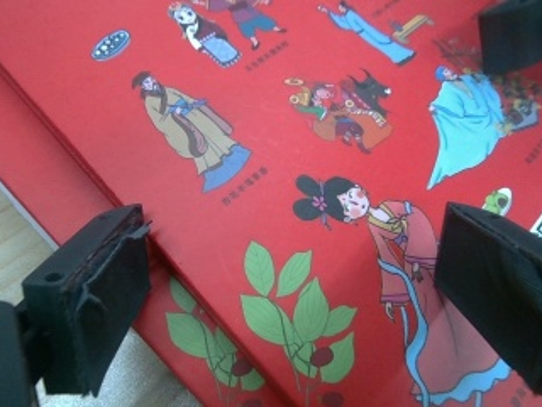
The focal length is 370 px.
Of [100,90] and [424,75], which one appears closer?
[100,90]

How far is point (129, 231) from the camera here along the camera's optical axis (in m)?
0.081

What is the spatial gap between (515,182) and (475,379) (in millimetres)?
64

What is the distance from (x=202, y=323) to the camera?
8.9cm

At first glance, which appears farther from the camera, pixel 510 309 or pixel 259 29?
pixel 259 29

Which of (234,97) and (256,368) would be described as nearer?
(256,368)

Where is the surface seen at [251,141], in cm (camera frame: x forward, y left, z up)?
(10.3, 0.6, 1.7)

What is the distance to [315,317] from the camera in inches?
3.48

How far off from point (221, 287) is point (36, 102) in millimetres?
72

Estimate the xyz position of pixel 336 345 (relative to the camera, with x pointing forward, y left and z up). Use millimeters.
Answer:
(87, -15, -33)

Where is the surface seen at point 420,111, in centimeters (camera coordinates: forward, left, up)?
(12.3, -4.9, 3.0)

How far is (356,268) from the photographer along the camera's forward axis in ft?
0.312

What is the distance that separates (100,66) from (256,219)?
64 mm

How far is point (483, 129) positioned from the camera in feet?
0.416

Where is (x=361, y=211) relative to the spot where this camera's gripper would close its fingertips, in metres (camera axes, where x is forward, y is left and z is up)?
(-0.012, -0.021, 0.005)

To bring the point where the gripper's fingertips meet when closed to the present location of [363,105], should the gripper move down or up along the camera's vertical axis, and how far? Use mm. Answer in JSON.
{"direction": "up", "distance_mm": 38}

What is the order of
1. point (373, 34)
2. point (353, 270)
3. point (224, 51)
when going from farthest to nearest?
1. point (373, 34)
2. point (224, 51)
3. point (353, 270)

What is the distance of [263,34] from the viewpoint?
4.84 inches

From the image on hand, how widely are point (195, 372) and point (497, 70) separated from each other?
146 mm

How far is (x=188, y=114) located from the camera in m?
0.103

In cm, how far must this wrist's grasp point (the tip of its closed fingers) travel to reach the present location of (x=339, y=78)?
5.2

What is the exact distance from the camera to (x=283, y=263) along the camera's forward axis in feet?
0.301

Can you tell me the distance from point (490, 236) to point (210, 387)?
6.8cm

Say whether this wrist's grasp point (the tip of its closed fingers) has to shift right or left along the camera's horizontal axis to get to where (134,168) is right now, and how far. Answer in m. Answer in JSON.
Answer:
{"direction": "left", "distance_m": 0.040}

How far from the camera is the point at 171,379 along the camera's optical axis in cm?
10.9

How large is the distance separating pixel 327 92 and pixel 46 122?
8.3 centimetres

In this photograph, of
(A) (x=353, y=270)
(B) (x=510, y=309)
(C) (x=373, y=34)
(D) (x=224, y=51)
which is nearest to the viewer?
(B) (x=510, y=309)
